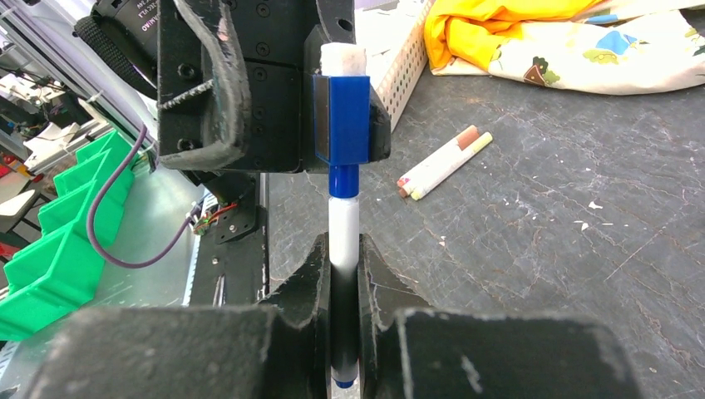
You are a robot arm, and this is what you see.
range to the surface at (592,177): 13.8in
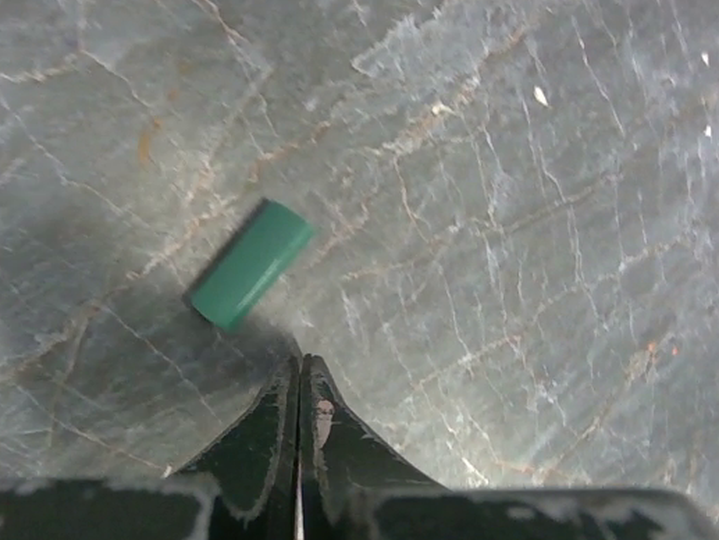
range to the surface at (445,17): 6.1in
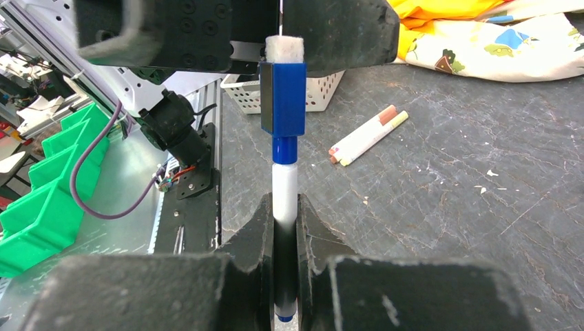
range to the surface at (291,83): 3.7in
